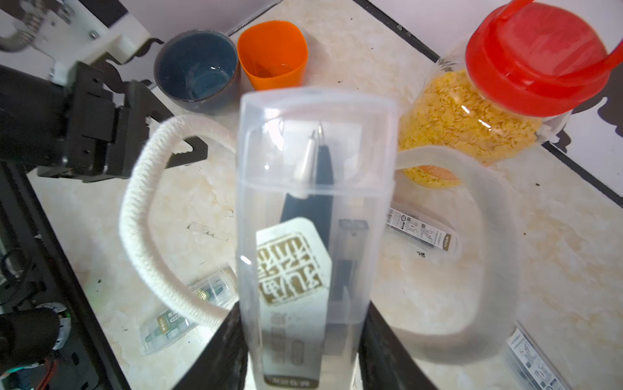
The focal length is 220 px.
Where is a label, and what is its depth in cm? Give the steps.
Pixel: (293, 255)
Edges: (259, 304), (327, 301)
Size in the image = √((327 - 259)² + (304 - 301)²) = 68 px
Real size ≈ 2.2 cm
Distance from the camera = focal length × real size / size in the image = 220 × 2.2 / 68 = 7.1 cm
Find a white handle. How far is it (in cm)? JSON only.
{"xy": [477, 343], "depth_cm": 8.0}
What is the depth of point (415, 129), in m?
0.299
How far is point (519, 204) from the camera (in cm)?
35.9
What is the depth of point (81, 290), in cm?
32.8
